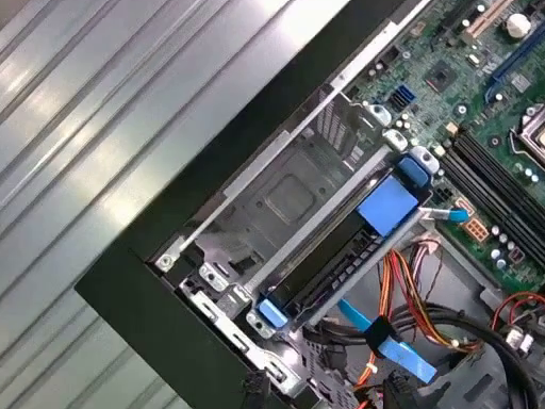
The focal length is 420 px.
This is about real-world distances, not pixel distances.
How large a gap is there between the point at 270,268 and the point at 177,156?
210 millimetres

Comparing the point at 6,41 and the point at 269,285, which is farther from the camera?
the point at 6,41

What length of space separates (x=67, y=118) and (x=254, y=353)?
312 mm

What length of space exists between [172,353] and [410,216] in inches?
5.77

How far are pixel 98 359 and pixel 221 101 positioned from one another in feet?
0.890

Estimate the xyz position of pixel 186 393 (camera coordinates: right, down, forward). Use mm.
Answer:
(-44, 96, 212)

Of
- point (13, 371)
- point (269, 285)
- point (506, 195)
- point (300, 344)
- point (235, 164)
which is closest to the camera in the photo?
point (235, 164)

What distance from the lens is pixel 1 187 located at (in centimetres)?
41.6

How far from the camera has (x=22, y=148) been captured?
16.33 inches

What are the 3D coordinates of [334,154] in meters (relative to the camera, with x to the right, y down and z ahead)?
(0.055, -0.043, 0.373)

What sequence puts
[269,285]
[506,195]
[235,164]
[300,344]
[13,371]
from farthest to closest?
[13,371] → [506,195] → [300,344] → [269,285] → [235,164]

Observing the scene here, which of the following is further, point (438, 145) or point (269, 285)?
point (438, 145)

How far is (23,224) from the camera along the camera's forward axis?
0.414m

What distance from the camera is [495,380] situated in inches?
12.04

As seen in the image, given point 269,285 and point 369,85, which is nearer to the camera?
point 269,285

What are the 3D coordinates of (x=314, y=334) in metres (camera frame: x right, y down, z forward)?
(0.033, 0.102, 0.323)

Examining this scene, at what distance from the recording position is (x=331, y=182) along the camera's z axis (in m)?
0.382

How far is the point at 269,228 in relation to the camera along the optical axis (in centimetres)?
38.6

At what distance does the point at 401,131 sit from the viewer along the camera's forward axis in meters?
0.365

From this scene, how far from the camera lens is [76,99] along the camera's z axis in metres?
0.413

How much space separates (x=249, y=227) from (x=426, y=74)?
0.677 feet

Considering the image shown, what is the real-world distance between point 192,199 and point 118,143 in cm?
22.6

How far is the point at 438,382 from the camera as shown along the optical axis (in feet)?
1.019
